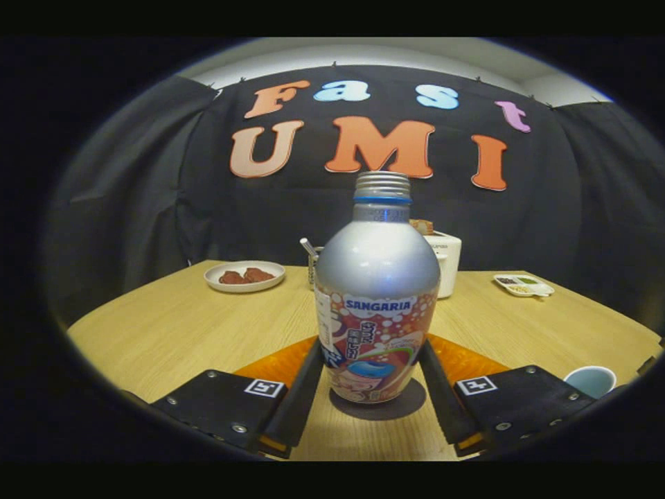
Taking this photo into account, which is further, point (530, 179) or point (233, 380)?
point (530, 179)

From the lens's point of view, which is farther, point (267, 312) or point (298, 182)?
point (298, 182)

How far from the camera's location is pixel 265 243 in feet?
2.806

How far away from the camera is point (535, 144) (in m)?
0.525

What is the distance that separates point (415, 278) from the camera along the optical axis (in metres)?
0.091

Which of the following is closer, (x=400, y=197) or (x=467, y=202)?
(x=400, y=197)

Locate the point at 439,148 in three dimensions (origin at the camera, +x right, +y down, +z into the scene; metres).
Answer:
(0.352, -0.406, 0.645)

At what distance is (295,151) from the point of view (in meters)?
0.749

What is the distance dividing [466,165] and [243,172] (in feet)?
2.725

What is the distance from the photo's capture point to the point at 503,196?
2.052 feet

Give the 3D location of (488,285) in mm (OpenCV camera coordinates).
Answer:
(426, 110, 509)

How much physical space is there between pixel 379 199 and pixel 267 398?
107 millimetres

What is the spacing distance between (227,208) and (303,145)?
0.416 m

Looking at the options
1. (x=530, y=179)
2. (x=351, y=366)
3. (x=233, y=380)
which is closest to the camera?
(x=233, y=380)

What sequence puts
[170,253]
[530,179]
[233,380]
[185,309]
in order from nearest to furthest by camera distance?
[233,380], [185,309], [530,179], [170,253]

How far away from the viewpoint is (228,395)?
6.4 centimetres

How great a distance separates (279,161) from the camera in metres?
0.770

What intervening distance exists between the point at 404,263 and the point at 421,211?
0.693 metres

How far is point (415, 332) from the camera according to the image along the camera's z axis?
0.325 feet

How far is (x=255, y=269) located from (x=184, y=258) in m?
0.547

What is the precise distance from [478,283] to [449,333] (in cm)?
31.4

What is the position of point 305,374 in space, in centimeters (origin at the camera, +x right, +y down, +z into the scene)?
(-1.5, 6.8, 9.3)

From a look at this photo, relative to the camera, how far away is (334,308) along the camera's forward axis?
10.1cm
